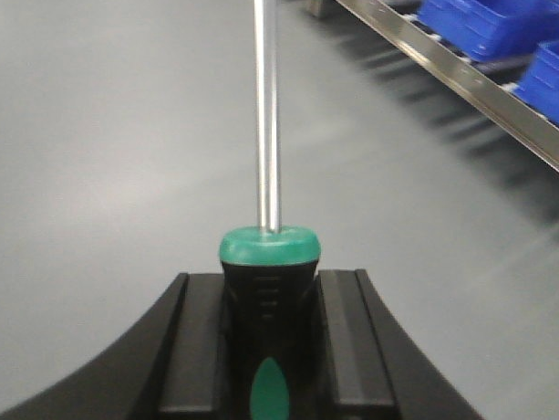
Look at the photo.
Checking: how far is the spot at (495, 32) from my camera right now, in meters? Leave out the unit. 1.43
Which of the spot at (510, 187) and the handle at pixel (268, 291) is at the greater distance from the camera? spot at (510, 187)
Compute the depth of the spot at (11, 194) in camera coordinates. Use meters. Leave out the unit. 1.37
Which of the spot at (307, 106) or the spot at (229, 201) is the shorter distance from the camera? spot at (229, 201)
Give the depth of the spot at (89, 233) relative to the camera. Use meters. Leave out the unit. 1.32
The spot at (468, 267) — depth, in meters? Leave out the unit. 1.40
